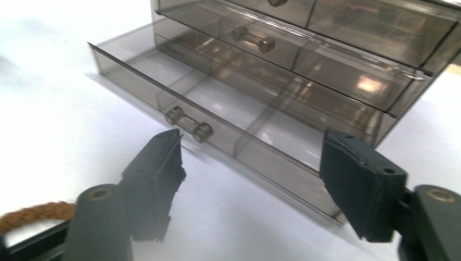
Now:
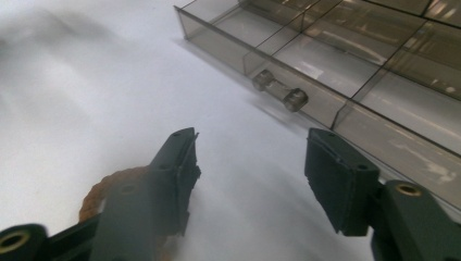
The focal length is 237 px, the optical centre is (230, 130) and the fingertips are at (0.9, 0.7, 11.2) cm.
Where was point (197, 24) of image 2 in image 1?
[112, 62]
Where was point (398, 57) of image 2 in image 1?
[282, 98]
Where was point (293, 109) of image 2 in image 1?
[200, 140]
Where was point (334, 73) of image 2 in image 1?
[235, 110]
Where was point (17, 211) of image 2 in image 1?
out of view
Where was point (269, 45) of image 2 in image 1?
[180, 85]
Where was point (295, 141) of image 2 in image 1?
[204, 169]
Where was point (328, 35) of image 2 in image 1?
[232, 79]
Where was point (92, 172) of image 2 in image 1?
out of view
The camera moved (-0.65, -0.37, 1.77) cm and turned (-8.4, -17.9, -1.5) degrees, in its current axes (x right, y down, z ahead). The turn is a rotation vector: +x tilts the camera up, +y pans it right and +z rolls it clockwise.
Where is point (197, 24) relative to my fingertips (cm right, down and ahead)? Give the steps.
Match in image 1: (112, 62)
Lens distortion: small
Corrected for the turn = (112, 62) rotated by (8.4, 17.9, 1.5) degrees = (193, 29)
Parallax in y = 29 − 24 = 5 px, too small to triangulate
Estimated depth ≈ 17.6 cm
Right of the camera = (x − centre x) × depth ÷ focal length = (197 − 230) × 17.6 ÷ 237 = -2.5 cm
Down from the camera = (y − centre y) × depth ÷ focal length = (24 − 130) × 17.6 ÷ 237 = -7.9 cm
Offset = (right, down, depth) − fingertips = (-2.5, -7.9, 17.6) − (0.9, 0.7, 11.2) = (-3.4, -8.6, 6.4) cm
Between the fingers? no
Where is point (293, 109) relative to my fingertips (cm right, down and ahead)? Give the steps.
Match in image 1: (200, 140)
Lens distortion: small
Corrected for the turn = (200, 140) rotated by (8.4, 17.9, 1.5) degrees = (275, 105)
Parallax in x = 275 − 293 = -18 px
Pixels from centre = 275 − 230 = 45 px
Depth = (focal length × move right − pixels from centre × move ahead) ÷ parallax = (237 × (-0.65) − 45 × 1.77) ÷ (-18) = (-154.05 − 79.65) ÷ (-18) = -233.7 ÷ (-18) = 13.0 cm
Right of the camera = (x − centre x) × depth ÷ focal length = (293 − 230) × 13.0 ÷ 237 = 3.5 cm
Down from the camera = (y − centre y) × depth ÷ focal length = (109 − 130) × 13.0 ÷ 237 = -1.2 cm
Offset = (right, down, depth) − fingertips = (3.5, -1.2, 13.0) − (0.9, 0.7, 11.2) = (2.6, -1.9, 1.8) cm
Between the fingers? no
